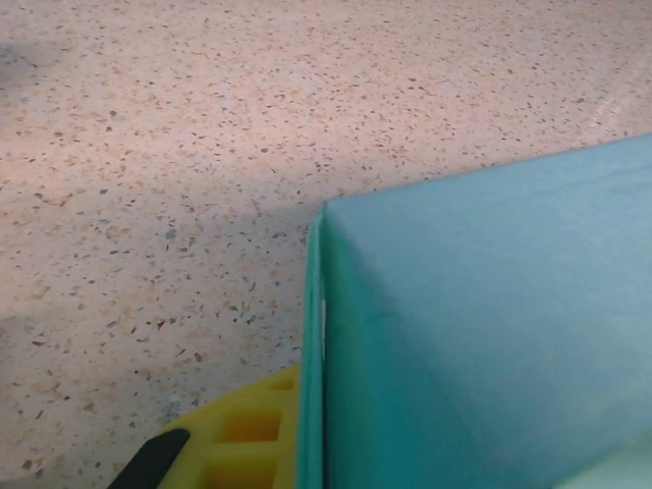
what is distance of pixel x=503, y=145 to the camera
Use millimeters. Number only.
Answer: 217
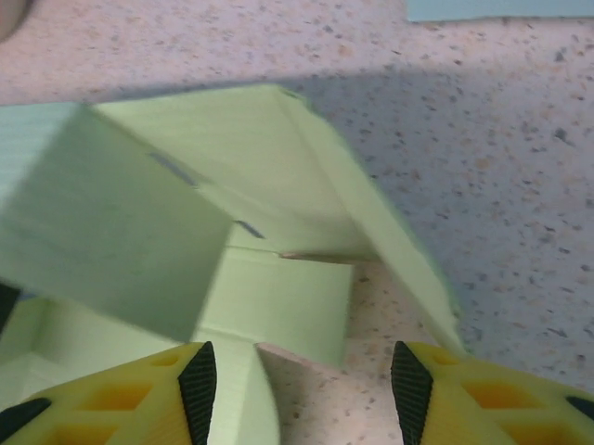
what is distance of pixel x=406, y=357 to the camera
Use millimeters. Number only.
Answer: 83
